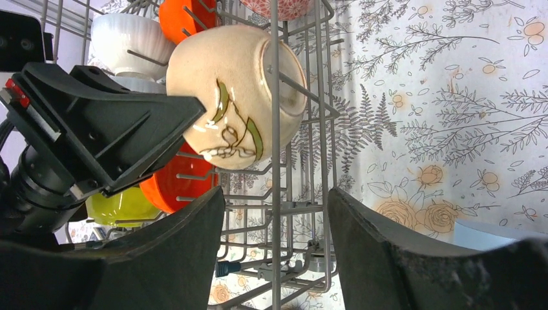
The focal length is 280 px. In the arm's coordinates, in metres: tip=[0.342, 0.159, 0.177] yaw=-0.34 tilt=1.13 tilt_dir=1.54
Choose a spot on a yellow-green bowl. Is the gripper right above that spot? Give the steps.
Yellow-green bowl: pixel (128, 206)
Where the gripper would land: (368, 198)
Error right in the image ≈ -0.265 m
Error up in the image ≈ -0.008 m
Image right, in the arm's axes = (cos(yaw), sin(yaw)) = (cos(-0.34), sin(-0.34)) = (0.943, -0.333)
Image up, in the arm's axes = (-sin(yaw), cos(yaw)) = (0.333, 0.943)
Move = error right * image right + error up * image up = -0.265 * (0.943, -0.333) + (-0.008) * (0.333, 0.943) = (-0.253, 0.081) m
New position = tip + move = (0.342, 0.159) + (-0.253, 0.081) = (0.089, 0.240) m
Length of the move = sqrt((-0.253)^2 + 0.081^2) = 0.266 m
Lined up (within 0.02 m)? 0.266 >= 0.02, so no
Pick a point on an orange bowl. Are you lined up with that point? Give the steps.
Orange bowl: pixel (178, 20)
Where the gripper would land: (368, 198)
Error right in the image ≈ -0.180 m
Error up in the image ≈ 0.211 m
Image right, in the arm's axes = (cos(yaw), sin(yaw)) = (cos(-0.34), sin(-0.34)) = (0.943, -0.333)
Image up, in the arm's axes = (-sin(yaw), cos(yaw)) = (0.333, 0.943)
Move = error right * image right + error up * image up = -0.180 * (0.943, -0.333) + 0.211 * (0.333, 0.943) = (-0.099, 0.259) m
New position = tip + move = (0.342, 0.159) + (-0.099, 0.259) = (0.243, 0.418) m
Length of the move = sqrt((-0.099)^2 + 0.259^2) = 0.277 m
Lined up (within 0.02 m)? 0.277 >= 0.02, so no
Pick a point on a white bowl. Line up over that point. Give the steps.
White bowl: pixel (122, 31)
Where the gripper would land: (368, 198)
Error right in the image ≈ -0.266 m
Error up in the image ≈ 0.217 m
Image right, in the arm's axes = (cos(yaw), sin(yaw)) = (cos(-0.34), sin(-0.34)) = (0.943, -0.333)
Image up, in the arm's axes = (-sin(yaw), cos(yaw)) = (0.333, 0.943)
Move = error right * image right + error up * image up = -0.266 * (0.943, -0.333) + 0.217 * (0.333, 0.943) = (-0.179, 0.293) m
New position = tip + move = (0.342, 0.159) + (-0.179, 0.293) = (0.163, 0.452) m
Length of the move = sqrt((-0.179)^2 + 0.293^2) = 0.343 m
Lined up to begin with (within 0.02 m)? 0.343 >= 0.02, so no
